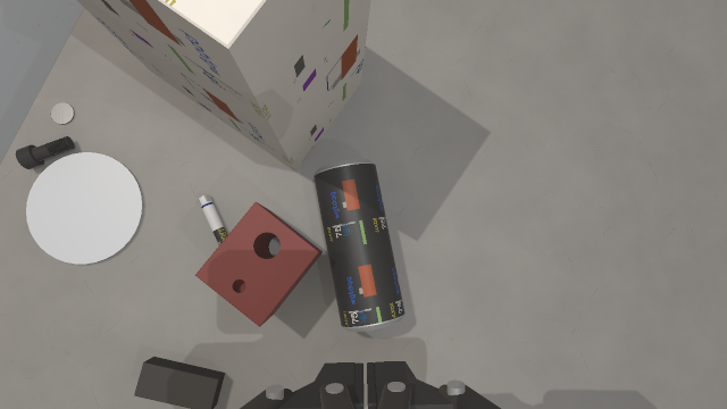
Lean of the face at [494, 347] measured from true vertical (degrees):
90°
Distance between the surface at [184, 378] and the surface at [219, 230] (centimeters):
12.2 cm
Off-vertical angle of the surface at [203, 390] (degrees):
90°
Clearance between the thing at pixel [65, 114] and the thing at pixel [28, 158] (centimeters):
1.6 cm
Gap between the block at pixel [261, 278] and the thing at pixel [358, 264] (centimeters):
0.5 cm
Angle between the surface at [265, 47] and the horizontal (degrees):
90°
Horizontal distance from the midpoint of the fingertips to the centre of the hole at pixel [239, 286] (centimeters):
8.1 cm
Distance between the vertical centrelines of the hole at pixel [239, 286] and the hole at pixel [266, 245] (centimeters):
3.5 cm
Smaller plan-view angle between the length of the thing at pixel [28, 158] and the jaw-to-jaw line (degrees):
21°
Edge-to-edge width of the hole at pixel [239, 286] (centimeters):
1.0 cm
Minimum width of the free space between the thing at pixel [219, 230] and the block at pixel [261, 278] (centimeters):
1.0 cm
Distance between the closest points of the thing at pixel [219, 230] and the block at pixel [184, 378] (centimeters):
10.4 cm
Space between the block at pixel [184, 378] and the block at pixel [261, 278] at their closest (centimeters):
6.3 cm
